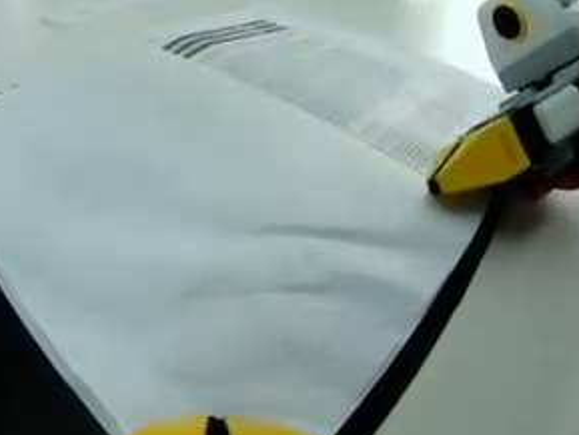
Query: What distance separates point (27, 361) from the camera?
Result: 11.9 centimetres
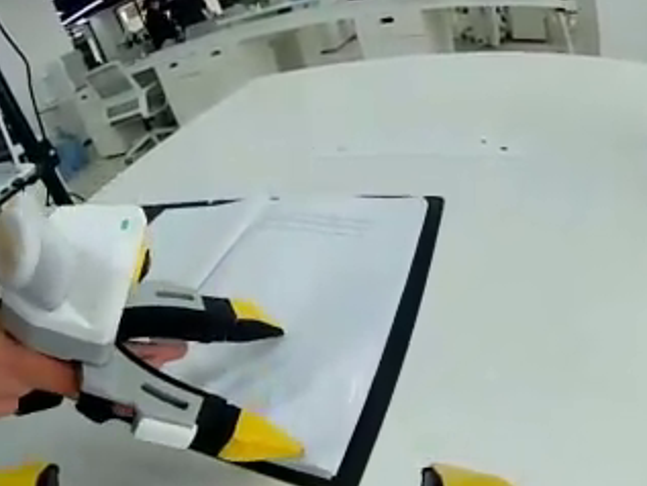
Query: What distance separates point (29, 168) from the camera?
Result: 55.3 centimetres
